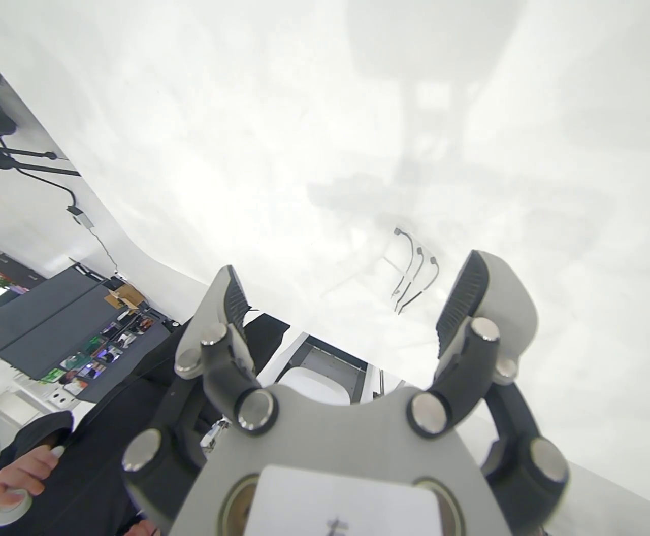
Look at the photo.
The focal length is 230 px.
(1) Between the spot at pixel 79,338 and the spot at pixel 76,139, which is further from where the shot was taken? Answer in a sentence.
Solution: The spot at pixel 79,338 lies farther out.
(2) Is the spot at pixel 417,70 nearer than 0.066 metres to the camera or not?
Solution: No
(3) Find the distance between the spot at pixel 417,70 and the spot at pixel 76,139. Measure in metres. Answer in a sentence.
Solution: The distance is about 0.393 metres.
